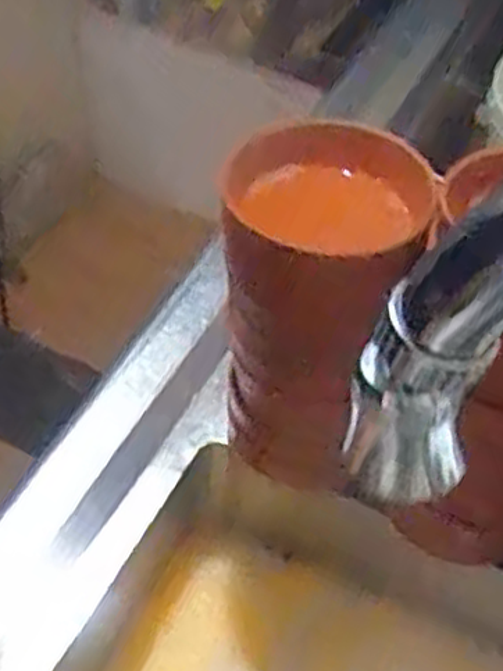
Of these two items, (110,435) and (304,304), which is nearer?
(304,304)

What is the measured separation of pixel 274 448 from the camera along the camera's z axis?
602 millimetres

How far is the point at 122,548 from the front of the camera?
2.229 ft

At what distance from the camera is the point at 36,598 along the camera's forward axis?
0.683m

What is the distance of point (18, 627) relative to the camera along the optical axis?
67.7cm

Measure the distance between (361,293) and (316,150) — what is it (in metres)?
0.111

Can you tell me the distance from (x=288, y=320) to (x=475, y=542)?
0.627 feet

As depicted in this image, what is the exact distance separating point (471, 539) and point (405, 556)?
16.2 centimetres

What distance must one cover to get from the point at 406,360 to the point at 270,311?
339 mm

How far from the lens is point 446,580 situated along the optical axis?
0.717 m

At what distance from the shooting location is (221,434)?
0.662m

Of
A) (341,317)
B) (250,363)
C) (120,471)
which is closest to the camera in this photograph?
(341,317)

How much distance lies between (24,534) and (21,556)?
0.054 feet

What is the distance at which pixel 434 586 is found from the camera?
2.353 feet

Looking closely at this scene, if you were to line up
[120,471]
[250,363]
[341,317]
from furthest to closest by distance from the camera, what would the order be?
[120,471], [250,363], [341,317]

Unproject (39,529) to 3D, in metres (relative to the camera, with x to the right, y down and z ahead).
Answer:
(-0.159, 0.146, 0.698)

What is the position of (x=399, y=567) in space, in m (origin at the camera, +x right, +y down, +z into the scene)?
(0.117, 0.183, 0.726)

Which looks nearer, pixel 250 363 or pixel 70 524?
pixel 250 363

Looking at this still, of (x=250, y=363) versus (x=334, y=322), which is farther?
(x=250, y=363)

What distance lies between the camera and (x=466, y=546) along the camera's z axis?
0.581 m

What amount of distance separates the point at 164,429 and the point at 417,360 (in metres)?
0.494

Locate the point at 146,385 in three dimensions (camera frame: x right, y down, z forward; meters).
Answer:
(-0.077, 0.037, 0.685)

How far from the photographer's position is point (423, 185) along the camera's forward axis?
1.695 feet
